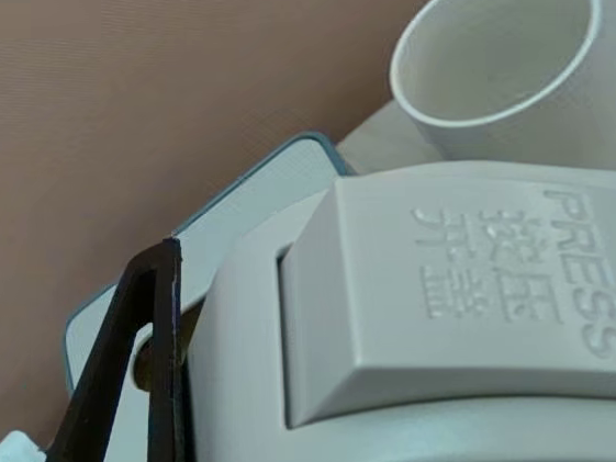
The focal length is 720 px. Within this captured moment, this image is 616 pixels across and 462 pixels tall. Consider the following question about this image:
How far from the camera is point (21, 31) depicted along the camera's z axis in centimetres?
30.7

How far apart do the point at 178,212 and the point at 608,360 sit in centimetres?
36.3

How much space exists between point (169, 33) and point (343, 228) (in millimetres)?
300

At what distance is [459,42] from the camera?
0.333m

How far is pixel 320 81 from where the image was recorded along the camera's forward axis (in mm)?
421

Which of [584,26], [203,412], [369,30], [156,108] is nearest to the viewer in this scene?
[203,412]

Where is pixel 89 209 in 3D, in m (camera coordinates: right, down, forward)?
(-0.120, -0.013, 0.380)

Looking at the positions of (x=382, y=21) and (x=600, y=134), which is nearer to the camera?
(x=600, y=134)

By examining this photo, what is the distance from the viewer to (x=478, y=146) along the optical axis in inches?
11.81

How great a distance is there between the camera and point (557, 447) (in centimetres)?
7.0

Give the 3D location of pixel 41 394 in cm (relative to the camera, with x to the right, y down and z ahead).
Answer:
(-17.3, 10.6, 43.7)

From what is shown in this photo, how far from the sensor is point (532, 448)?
7.0 cm

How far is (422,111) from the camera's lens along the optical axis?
12.49 inches

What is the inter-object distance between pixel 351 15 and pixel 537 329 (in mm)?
357

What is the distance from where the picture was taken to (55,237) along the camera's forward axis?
0.379 m

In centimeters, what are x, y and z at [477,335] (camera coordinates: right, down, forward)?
(1.5, 1.0, 6.9)

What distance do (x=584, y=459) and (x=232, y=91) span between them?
34.0 cm

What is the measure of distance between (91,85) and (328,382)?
30.5 centimetres

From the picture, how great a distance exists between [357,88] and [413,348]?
0.387 metres

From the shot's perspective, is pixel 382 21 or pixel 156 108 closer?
pixel 156 108

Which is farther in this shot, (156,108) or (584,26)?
(156,108)

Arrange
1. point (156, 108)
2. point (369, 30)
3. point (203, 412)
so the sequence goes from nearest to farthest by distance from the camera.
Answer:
point (203, 412), point (156, 108), point (369, 30)

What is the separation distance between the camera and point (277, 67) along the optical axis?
39.8 cm
